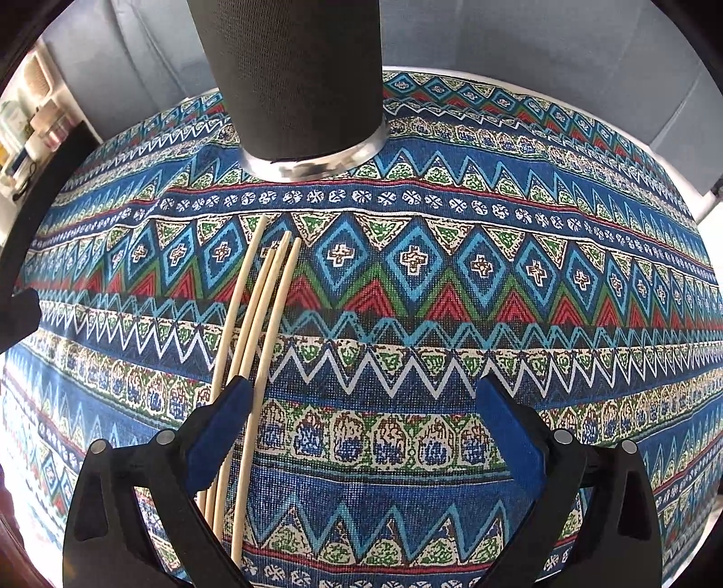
Q: Tell me the distance from the camera to the surface at [319, 319]. (in mm) No need to be exact.
A: About 130 mm.
Q: Tell me the distance from the camera to the surface at [151, 133]. (in mm) No need to be exact.
A: About 231 mm.
Q: Tell me the distance from the camera to the surface at [129, 372]. (in mm) No need to be exact.
A: About 122 mm.
Q: Tell me the distance from the camera to the surface at [519, 276]. (in mm) No need to be exact.
A: About 133 mm.
